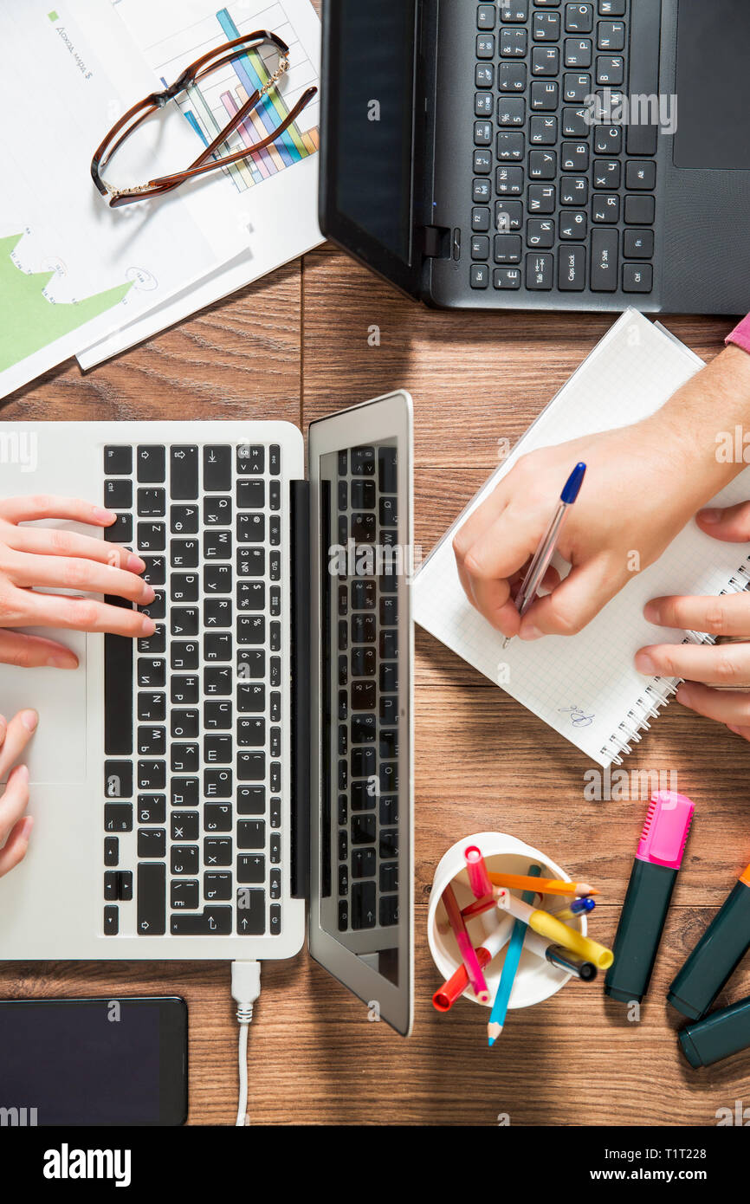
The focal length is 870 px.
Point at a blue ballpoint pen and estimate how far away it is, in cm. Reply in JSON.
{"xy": [546, 546], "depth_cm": 43.0}
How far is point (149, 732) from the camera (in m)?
0.473
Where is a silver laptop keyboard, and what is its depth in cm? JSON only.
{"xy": [197, 694], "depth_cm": 47.2}
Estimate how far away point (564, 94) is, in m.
0.471
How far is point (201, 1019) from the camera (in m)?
0.498
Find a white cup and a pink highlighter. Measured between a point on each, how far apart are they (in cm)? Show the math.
White cup: pixel (479, 926), depth ≈ 47.8 cm
Pink highlighter: pixel (648, 896), depth ≈ 49.3 cm
Offset in the image plane ≈ 9.8 cm
Depth offset = 49.3 - 47.8 = 1.5 cm
Distance = √(offset in the image plane² + depth offset²) = √(9.8² + 1.5²) = 9.9 cm
